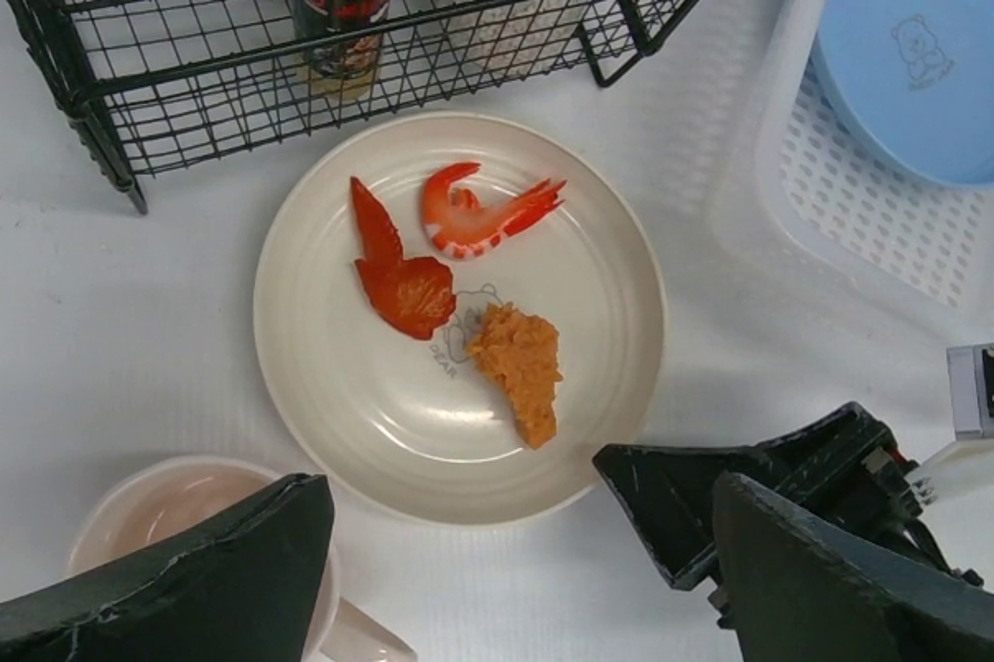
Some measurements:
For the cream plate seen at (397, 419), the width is 7.9 in.
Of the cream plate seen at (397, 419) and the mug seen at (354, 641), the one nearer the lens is the mug.
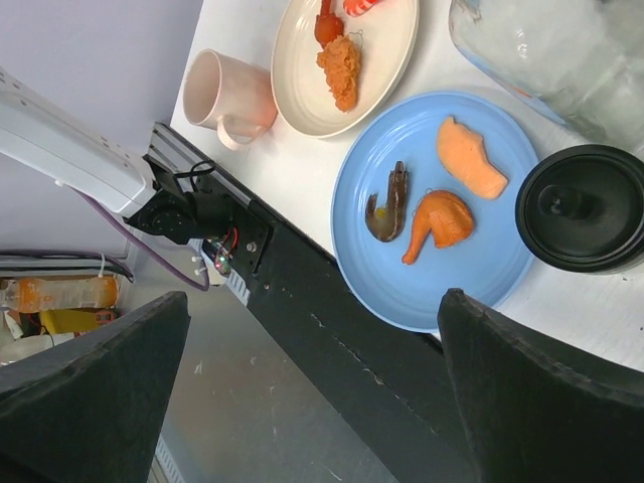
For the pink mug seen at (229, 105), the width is 4.7 in.
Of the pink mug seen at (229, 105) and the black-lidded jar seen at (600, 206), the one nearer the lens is the black-lidded jar.
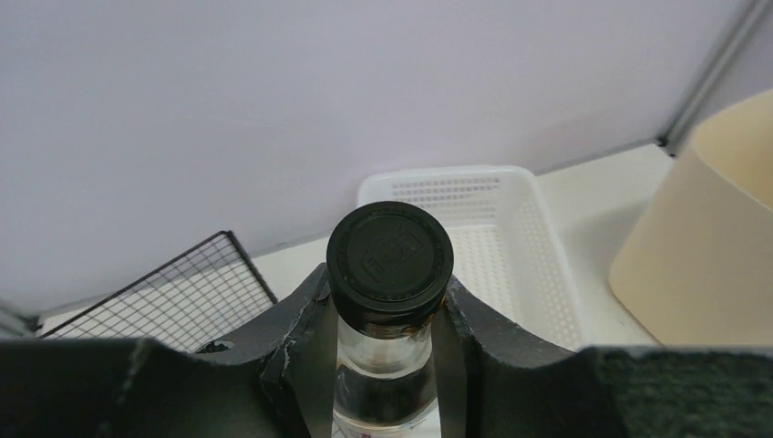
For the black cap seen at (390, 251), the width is 1.3 in.
